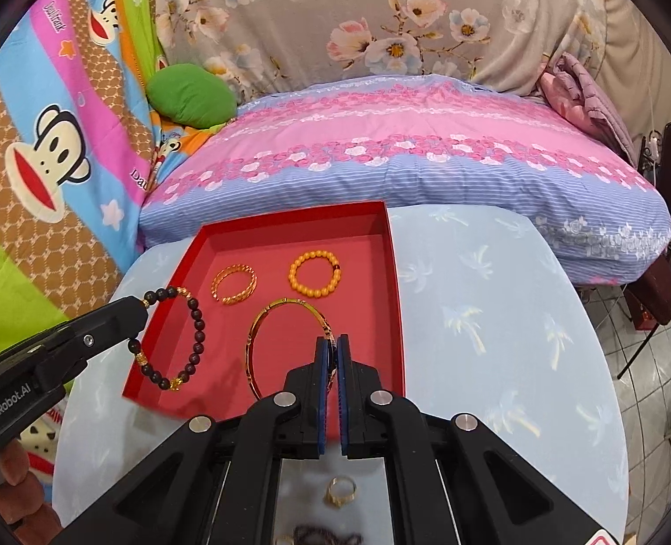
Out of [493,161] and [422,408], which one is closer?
[422,408]

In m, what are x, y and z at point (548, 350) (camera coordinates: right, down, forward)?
(0.197, 0.070, 0.187)

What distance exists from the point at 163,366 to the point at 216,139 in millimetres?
684

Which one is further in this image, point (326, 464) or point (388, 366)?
point (388, 366)

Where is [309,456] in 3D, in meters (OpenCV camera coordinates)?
(-0.007, 0.052, 0.064)

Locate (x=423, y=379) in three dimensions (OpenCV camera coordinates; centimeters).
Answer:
(7.1, 8.7, 20.1)

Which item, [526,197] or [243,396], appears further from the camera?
[526,197]

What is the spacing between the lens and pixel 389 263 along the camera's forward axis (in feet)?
0.851

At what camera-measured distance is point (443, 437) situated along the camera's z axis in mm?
65

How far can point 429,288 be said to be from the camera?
0.262m

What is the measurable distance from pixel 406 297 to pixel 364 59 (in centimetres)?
102.0

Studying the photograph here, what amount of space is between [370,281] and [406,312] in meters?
0.053

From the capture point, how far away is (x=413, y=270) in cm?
28.0

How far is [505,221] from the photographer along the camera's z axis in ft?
1.021

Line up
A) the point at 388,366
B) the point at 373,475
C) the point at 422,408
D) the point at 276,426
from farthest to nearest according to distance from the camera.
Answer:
the point at 388,366 > the point at 422,408 > the point at 373,475 > the point at 276,426

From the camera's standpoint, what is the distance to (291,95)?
0.883 metres

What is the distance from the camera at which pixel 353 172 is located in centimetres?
38.5

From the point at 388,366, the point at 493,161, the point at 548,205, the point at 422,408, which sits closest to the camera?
the point at 422,408

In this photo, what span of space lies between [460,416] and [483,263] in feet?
0.807

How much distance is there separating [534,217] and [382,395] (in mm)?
433

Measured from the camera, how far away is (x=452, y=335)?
222mm

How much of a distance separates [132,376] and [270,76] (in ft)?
3.717

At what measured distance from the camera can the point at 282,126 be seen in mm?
627
